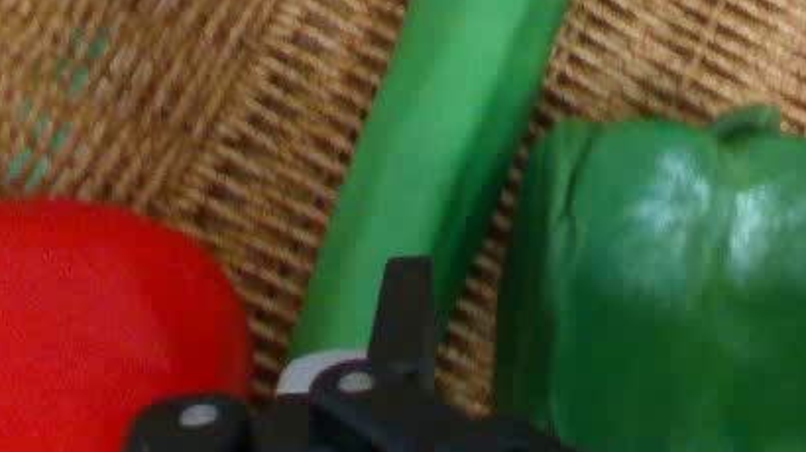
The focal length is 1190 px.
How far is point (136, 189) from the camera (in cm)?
23.8
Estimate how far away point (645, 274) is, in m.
0.195
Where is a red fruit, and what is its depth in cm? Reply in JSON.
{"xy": [36, 392], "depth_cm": 18.2}
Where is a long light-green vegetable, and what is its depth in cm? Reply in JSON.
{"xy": [480, 57], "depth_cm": 22.2}
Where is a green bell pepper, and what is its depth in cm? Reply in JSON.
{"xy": [694, 274], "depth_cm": 19.5}
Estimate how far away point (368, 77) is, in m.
0.244
